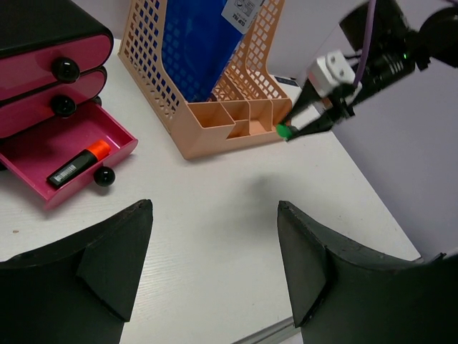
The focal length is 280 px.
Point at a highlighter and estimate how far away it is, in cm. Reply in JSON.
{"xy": [99, 150], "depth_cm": 43.6}
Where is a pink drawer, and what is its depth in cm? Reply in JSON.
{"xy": [27, 111], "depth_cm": 34.4}
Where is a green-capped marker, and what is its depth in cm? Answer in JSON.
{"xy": [283, 130], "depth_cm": 47.2}
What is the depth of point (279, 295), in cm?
46.3
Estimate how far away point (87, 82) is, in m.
0.400
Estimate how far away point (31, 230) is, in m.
0.354
